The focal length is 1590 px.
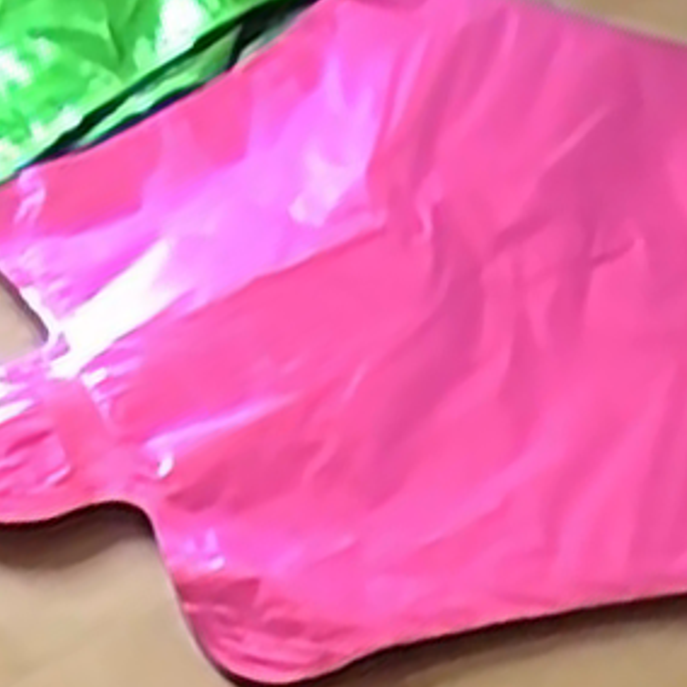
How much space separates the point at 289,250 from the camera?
1.331ft

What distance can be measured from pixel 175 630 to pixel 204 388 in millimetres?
64

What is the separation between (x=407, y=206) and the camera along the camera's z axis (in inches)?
16.38

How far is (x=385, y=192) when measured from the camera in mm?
420

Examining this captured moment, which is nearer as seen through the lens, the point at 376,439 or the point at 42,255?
the point at 376,439

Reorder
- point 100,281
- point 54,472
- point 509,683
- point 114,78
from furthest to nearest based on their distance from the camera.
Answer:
point 114,78 > point 100,281 > point 54,472 > point 509,683

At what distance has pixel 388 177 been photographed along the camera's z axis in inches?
16.73

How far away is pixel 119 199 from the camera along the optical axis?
419mm

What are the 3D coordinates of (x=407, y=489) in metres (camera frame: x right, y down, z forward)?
(0.014, 0.032, 0.352)

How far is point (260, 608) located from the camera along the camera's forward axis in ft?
1.068

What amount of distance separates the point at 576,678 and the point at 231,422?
0.100 m

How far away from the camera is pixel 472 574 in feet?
1.095

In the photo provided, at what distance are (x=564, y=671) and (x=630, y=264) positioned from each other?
125mm

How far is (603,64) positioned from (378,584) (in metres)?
0.200

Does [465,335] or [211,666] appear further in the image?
[465,335]

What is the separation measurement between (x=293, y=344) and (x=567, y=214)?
0.085 metres

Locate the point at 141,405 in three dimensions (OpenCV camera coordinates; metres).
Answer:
(-0.045, 0.014, 0.368)

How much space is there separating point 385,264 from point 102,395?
0.078 m

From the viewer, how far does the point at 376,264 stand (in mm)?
400

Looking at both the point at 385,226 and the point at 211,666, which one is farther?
the point at 385,226

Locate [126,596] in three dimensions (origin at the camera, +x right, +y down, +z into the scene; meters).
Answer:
(-0.045, 0.053, 0.336)

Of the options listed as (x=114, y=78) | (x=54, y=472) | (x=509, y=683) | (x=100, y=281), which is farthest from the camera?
(x=114, y=78)

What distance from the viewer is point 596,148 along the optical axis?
437mm
